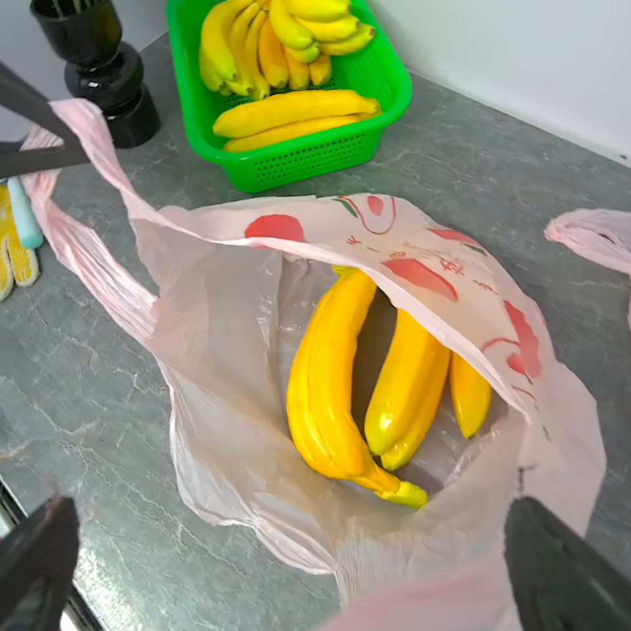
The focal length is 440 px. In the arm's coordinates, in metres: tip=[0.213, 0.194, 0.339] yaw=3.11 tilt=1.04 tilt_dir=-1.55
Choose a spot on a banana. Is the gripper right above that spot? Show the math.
Banana: at (329, 443)
Spot straight below the gripper: (324, 566)
Gap right in the picture ≈ 0.009 m
Gap up in the picture ≈ 0.073 m
Picture right, in the arm's axes = (cos(yaw), sin(yaw)) = (cos(3.11), sin(3.11)) = (-1.000, 0.032)
Picture up, in the arm's axes = (-sin(yaw), cos(yaw)) = (-0.032, -1.000)
Move = gap right * picture right + gap up * picture up = 0.009 * (-1.000, 0.032) + 0.073 * (-0.032, -1.000) = (-0.011, -0.073) m
Goal = tip + move = (0.213, 0.194) + (-0.011, -0.073) = (0.202, 0.121) m
Length of the move = sqrt((-0.011)^2 + (-0.073)^2) = 0.074 m
Lined up (within 0.02 m)? 0.074 >= 0.02, so no
